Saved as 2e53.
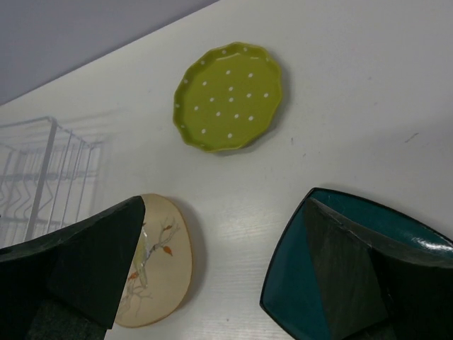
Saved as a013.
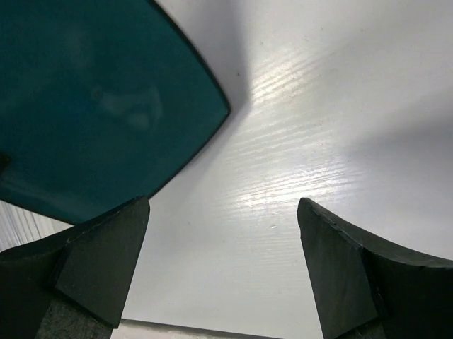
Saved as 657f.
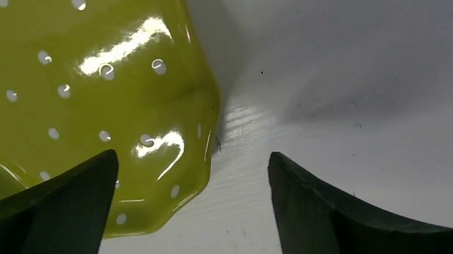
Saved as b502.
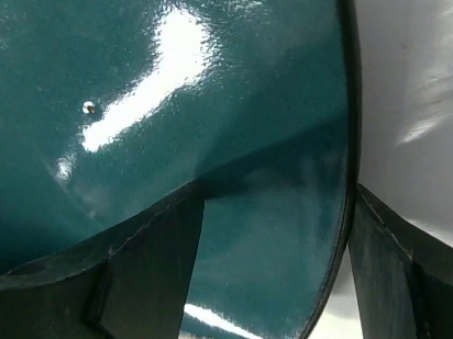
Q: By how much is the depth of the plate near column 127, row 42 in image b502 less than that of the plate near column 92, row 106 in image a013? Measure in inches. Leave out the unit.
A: 2.7
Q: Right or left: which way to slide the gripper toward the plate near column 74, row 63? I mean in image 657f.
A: left
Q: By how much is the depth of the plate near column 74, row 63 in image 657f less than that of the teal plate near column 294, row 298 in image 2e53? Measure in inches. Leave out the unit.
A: 6.8
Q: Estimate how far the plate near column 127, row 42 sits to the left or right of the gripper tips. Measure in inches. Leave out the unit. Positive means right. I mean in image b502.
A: -1.7
